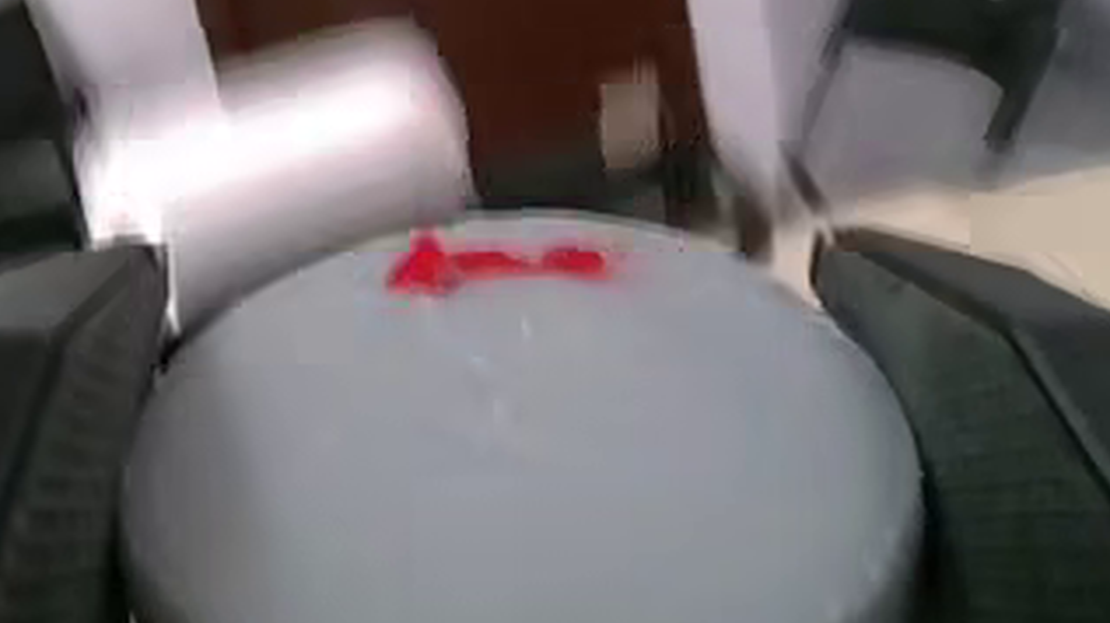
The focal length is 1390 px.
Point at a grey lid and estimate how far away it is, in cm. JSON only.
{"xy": [523, 572], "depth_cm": 7.7}
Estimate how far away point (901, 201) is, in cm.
72.3
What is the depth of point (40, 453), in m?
0.071
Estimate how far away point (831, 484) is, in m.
0.081
